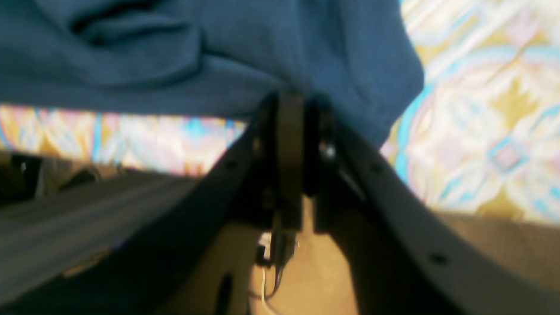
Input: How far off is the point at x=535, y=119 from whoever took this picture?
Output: 12.4 centimetres.
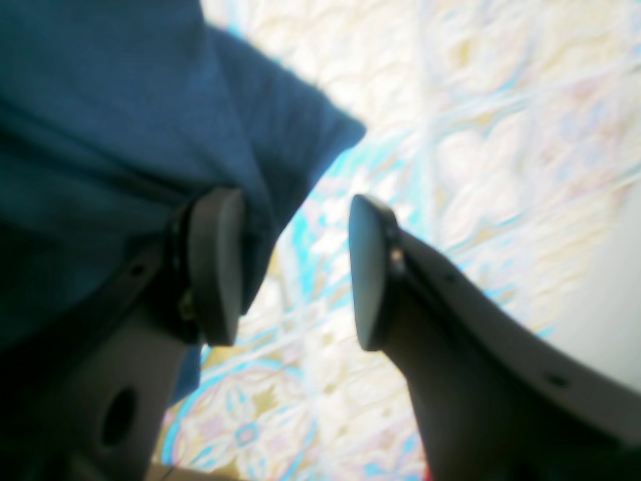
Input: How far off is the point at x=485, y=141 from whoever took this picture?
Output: 23.3 centimetres.
